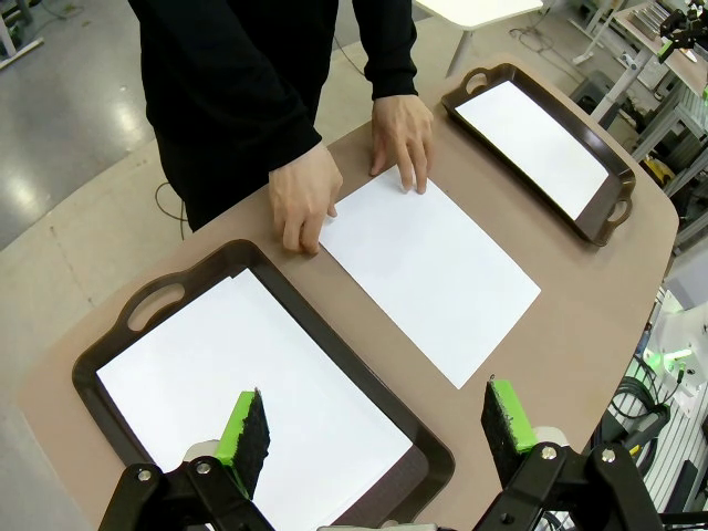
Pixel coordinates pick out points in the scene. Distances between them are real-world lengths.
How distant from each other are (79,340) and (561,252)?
73.0 cm

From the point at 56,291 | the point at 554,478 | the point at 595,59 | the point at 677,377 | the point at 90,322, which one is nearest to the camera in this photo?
the point at 554,478

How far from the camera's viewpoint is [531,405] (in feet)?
1.637

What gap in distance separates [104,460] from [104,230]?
1.331m

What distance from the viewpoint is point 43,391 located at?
1.258 feet

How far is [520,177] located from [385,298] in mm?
349

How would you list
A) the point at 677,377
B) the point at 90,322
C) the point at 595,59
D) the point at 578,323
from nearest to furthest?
the point at 90,322 → the point at 578,323 → the point at 677,377 → the point at 595,59

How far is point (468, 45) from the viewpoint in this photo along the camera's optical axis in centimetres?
116.2

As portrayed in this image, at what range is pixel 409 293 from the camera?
0.526 meters

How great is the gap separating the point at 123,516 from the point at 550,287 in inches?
24.40

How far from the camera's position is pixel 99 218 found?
1401 mm

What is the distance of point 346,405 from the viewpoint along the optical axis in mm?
454

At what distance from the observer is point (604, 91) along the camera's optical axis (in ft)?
5.782

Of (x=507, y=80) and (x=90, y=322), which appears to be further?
(x=507, y=80)

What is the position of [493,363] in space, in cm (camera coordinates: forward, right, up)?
(51.2, 18.1, -10.5)

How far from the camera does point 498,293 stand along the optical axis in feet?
1.815

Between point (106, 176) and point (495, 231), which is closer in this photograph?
point (495, 231)

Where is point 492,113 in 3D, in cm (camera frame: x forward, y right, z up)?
(69.8, 25.8, 33.6)

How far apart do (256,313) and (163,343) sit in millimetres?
122

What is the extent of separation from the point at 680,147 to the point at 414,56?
1778 mm

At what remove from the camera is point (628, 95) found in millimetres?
2371

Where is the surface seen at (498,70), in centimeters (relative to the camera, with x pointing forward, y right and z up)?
(73.3, 29.5, 46.2)

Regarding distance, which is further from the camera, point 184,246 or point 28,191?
point 28,191
